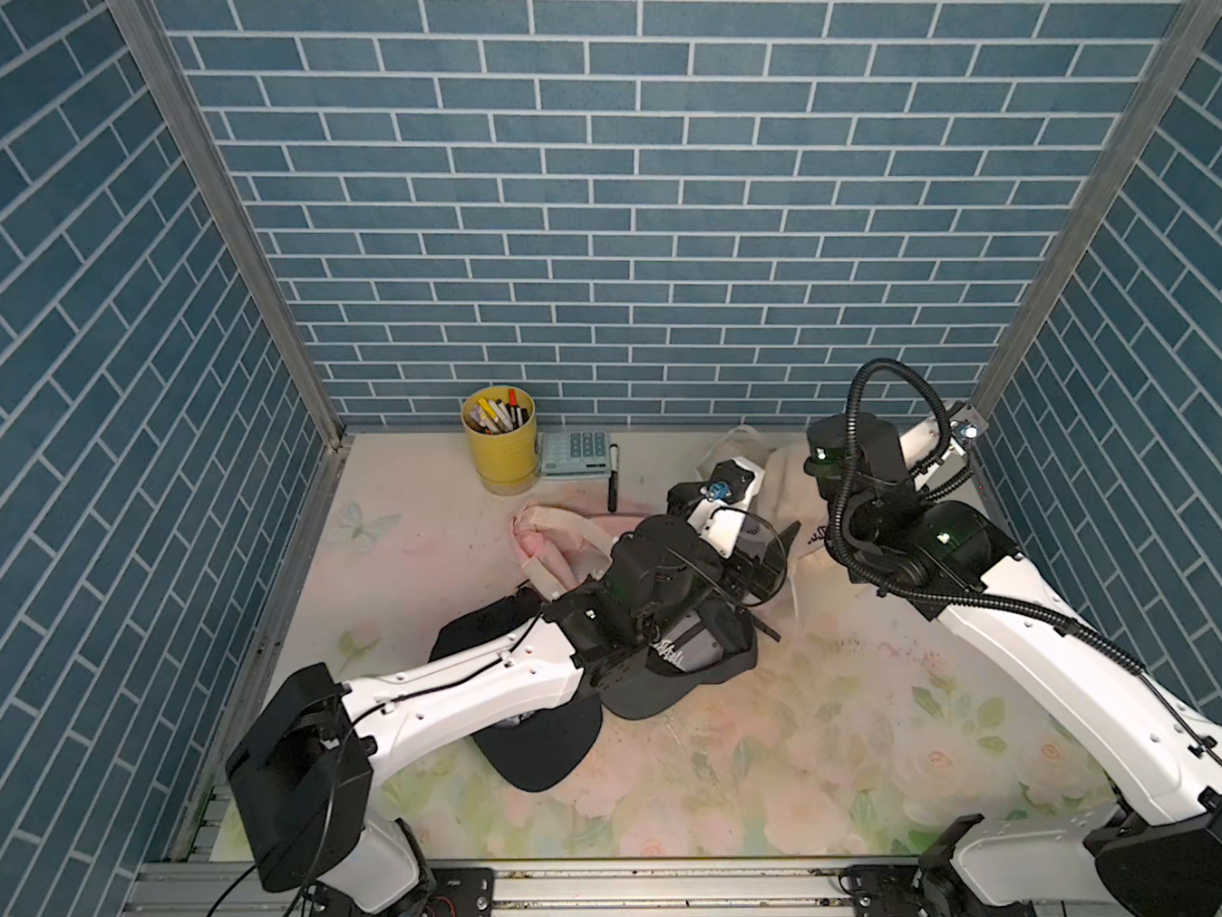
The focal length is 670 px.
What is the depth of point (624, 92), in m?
0.828
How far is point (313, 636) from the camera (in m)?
0.969
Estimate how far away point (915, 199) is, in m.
0.938
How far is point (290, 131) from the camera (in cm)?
86.5
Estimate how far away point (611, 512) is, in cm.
111.5
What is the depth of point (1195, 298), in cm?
78.0
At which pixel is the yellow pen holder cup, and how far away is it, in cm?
(499, 421), 109.7 cm
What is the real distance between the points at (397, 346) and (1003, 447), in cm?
106.4
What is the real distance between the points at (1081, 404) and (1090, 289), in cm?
16.3
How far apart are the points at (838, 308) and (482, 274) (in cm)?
56.8
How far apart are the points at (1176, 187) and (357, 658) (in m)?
1.225
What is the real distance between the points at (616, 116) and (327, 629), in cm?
81.0
